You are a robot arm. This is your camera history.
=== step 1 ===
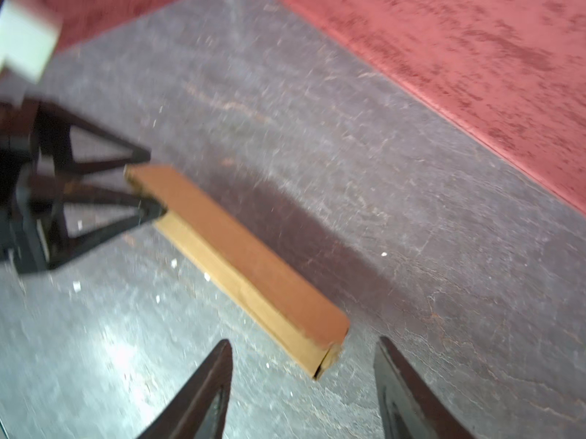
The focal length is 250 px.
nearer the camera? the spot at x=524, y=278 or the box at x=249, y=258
box at x=249, y=258
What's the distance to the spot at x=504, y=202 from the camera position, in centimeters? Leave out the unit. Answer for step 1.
39
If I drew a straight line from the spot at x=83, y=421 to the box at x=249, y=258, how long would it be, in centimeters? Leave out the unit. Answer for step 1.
27
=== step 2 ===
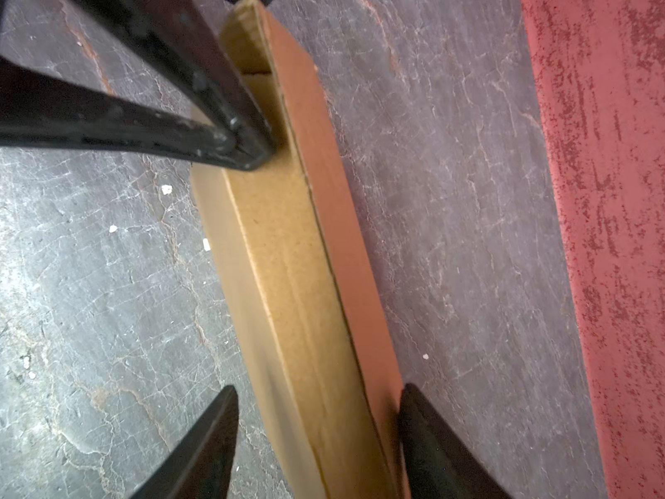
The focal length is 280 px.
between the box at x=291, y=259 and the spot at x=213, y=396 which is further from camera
spot at x=213, y=396
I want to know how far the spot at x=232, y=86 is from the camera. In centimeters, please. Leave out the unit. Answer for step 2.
6
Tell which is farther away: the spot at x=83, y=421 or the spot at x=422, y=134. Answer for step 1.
spot at x=422, y=134
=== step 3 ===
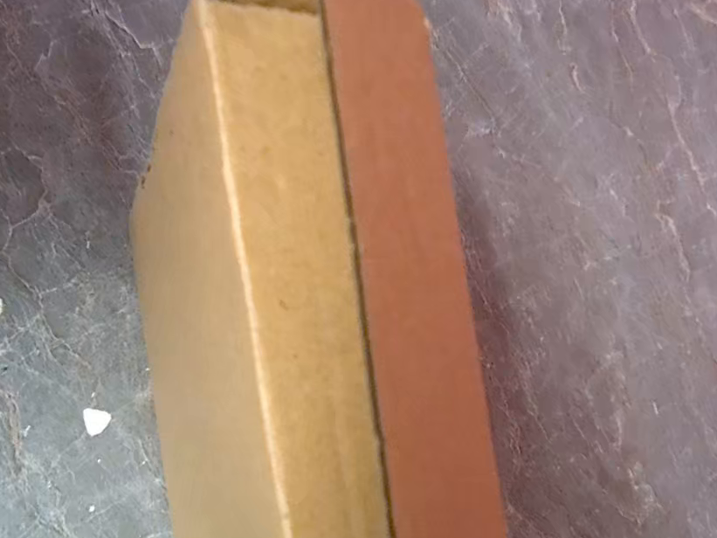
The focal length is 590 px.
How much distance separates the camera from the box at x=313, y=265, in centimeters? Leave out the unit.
8
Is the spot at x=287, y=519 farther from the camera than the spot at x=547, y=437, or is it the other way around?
spot at x=547, y=437
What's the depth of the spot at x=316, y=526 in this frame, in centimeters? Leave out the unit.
8
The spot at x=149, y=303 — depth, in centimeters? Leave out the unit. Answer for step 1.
31
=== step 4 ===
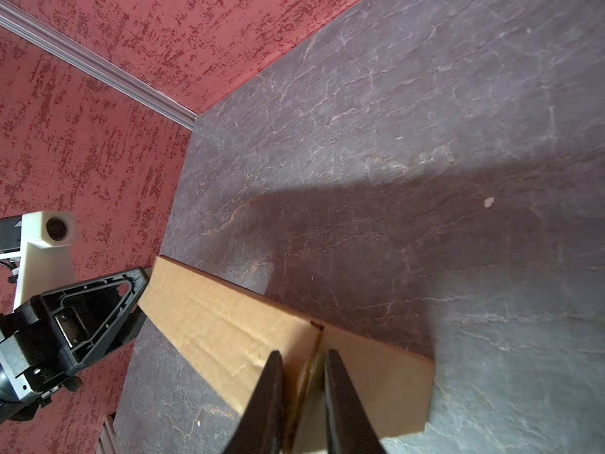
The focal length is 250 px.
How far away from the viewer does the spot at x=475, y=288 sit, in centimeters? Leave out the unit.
18
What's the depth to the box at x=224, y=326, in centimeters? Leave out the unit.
13
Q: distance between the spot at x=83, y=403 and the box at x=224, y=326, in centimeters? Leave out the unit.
71
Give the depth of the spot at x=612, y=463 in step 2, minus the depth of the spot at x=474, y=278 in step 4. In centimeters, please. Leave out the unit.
28
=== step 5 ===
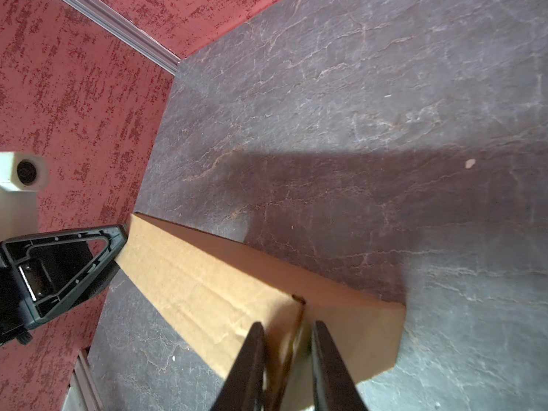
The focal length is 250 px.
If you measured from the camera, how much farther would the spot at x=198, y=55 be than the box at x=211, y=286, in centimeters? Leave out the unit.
46
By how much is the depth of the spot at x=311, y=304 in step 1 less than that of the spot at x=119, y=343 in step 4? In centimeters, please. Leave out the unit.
7
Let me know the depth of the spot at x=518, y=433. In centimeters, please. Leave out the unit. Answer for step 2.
37
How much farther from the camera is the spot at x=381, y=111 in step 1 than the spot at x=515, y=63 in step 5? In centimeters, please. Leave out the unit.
27
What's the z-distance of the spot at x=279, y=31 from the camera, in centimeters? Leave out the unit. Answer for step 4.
44
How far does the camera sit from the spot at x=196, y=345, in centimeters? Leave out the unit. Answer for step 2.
21
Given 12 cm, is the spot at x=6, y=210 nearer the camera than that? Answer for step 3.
no
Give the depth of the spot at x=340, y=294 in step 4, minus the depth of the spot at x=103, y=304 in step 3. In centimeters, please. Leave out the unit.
4
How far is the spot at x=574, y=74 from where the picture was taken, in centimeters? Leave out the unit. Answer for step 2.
40
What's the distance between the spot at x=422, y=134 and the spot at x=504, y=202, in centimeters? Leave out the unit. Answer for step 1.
17
